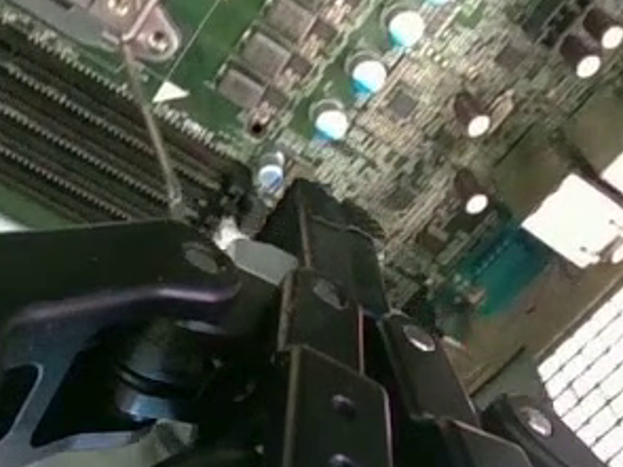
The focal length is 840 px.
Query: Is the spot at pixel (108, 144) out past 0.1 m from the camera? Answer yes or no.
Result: Yes
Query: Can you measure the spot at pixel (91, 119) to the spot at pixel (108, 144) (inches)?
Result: 0.3 in
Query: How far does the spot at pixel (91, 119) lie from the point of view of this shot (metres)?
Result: 0.207 m
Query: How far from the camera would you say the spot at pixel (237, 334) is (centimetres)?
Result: 11.1 cm
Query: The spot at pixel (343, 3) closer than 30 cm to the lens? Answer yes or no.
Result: Yes
